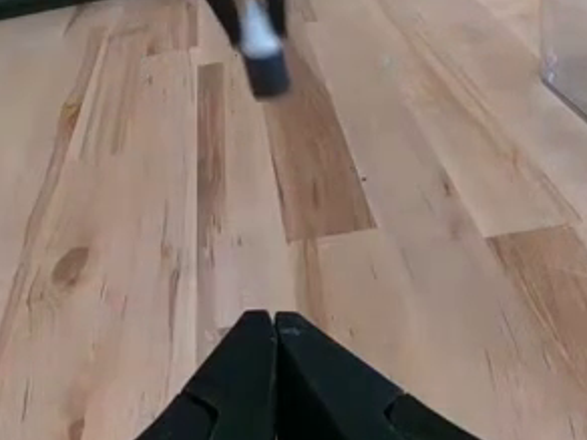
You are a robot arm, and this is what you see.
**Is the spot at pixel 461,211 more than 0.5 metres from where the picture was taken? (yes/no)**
no

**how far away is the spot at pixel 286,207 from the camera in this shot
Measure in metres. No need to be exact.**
0.34 metres

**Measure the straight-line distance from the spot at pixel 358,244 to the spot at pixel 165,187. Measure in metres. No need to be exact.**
0.12 metres

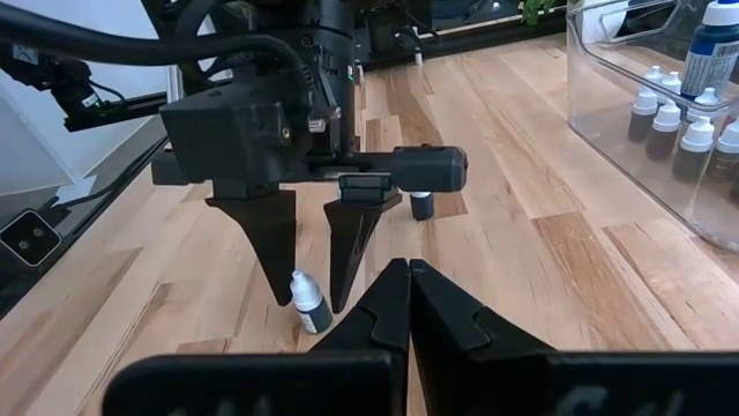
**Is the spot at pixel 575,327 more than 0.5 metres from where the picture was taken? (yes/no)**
no

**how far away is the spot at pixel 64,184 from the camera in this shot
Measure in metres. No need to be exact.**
2.50 metres

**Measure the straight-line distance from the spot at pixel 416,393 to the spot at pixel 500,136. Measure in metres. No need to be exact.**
0.29 metres

